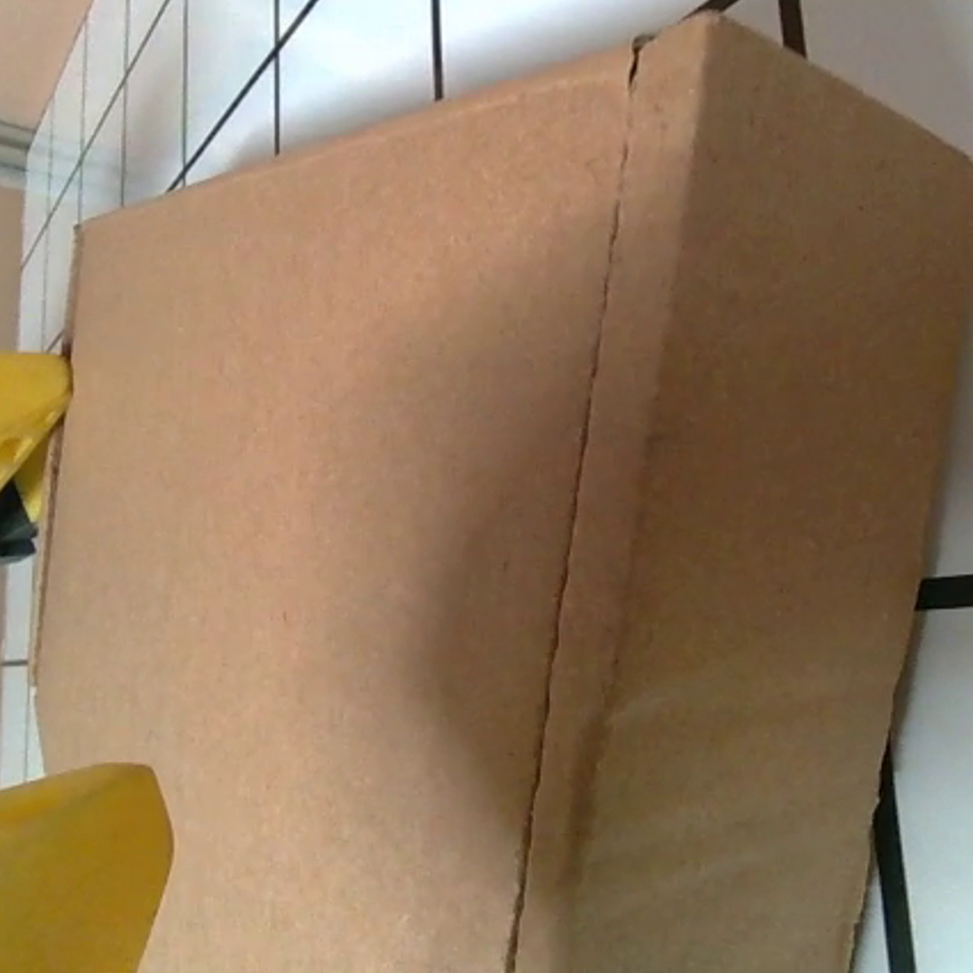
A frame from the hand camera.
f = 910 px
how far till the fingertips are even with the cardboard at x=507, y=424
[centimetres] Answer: 2.1 centimetres
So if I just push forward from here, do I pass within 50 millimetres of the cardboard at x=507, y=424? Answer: yes
